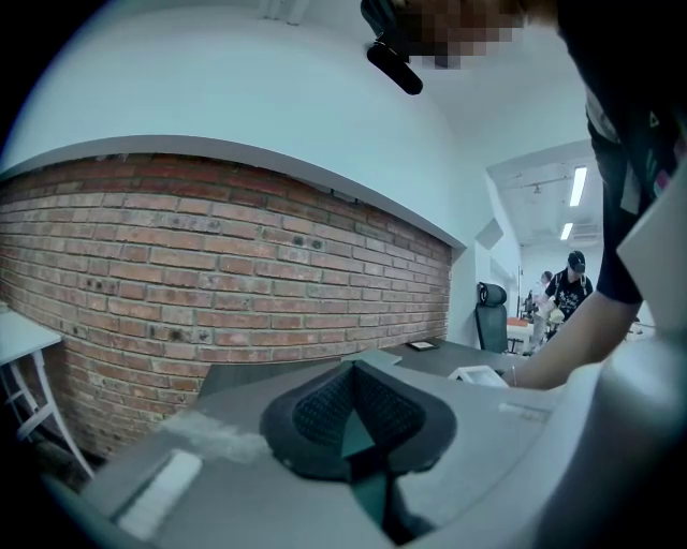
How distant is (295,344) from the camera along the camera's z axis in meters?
0.53

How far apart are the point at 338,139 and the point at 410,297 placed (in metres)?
0.80

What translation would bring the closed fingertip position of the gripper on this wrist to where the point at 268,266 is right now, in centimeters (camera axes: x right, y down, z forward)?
(-25.9, -8.3, 38.9)

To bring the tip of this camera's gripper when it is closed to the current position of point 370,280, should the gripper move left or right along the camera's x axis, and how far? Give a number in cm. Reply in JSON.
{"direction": "right", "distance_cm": 10.3}

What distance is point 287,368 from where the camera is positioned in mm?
472

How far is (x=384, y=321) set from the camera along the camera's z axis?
73.9cm

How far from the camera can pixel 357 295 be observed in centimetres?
66.9

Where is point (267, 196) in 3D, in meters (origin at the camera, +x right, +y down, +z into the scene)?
(-0.267, -0.272, 0.493)

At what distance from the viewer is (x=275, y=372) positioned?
1.424 feet

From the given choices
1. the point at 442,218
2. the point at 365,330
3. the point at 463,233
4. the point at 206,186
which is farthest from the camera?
the point at 463,233

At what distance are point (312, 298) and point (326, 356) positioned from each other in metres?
0.24

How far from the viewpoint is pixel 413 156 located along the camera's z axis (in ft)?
2.28

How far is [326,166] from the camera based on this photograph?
46.0 cm

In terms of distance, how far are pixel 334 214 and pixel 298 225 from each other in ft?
0.51

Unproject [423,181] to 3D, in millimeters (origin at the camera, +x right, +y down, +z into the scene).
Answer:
(401, -485, 719)

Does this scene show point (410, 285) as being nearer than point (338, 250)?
No

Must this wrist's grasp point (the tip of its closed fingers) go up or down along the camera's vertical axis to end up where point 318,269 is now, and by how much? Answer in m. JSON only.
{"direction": "up", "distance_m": 0.075}

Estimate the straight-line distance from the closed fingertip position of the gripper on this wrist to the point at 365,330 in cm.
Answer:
60.8

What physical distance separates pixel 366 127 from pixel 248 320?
0.88m

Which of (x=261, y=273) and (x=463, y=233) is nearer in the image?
(x=261, y=273)

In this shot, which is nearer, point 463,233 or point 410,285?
point 410,285

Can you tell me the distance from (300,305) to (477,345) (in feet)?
3.55

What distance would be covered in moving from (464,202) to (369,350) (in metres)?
1.23

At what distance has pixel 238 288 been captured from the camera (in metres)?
0.45

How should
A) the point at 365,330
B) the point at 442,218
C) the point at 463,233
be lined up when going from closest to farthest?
the point at 365,330, the point at 442,218, the point at 463,233

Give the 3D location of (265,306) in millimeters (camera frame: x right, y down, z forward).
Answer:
(-260, 100, 490)

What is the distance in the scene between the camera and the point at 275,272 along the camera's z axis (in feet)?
1.67
